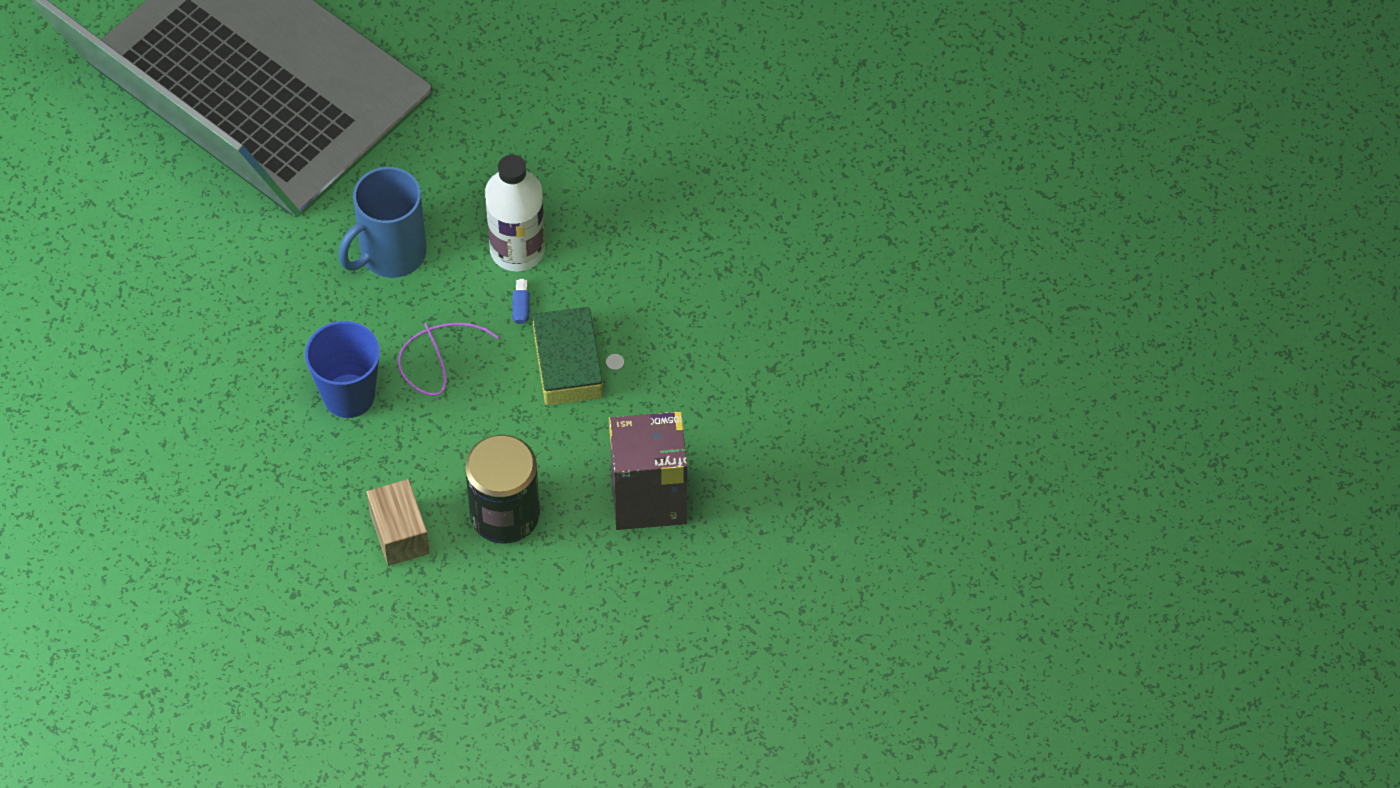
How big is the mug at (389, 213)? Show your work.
True span ≈ 12.1 cm
Edge pixels: (378, 274), (398, 168)
Span in the image = √((398 − 378)² + (274 − 168)²) = 108 px
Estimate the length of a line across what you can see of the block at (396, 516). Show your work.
True span ≈ 8.2 cm
Edge pixels: (386, 485), (410, 558)
Span in the image = √((410 − 386)² + (558 − 485)²) = 77 px
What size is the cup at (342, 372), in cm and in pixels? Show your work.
True span ≈ 10.3 cm
Edge pixels: (342, 321), (342, 417)
Span in the image = 417 − 321 = 96 px
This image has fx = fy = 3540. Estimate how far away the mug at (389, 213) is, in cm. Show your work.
Depth = focal length × true span / span in the image = 3540 × 12.1 / 108 = 396.6 cm
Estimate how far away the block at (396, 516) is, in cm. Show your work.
Depth = focal length × true span / span in the image = 3540 × 8.2 / 77 = 377.0 cm
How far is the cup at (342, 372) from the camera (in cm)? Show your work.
Depth = focal length × true span / span in the image = 3540 × 10.3 / 96 = 379.8 cm
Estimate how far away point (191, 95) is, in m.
4.014
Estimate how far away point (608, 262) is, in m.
3.919
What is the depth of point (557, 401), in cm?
381.8
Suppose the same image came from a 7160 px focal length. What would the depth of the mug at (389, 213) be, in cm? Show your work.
Depth = focal length × true span / span in the image = 7160 × 12.1 / 108 = 802.2 cm
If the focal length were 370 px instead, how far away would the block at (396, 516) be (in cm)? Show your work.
Depth = focal length × true span / span in the image = 370 × 8.2 / 77 = 39.4 cm
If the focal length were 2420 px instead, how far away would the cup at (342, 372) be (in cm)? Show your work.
Depth = focal length × true span / span in the image = 2420 × 10.3 / 96 = 259.6 cm
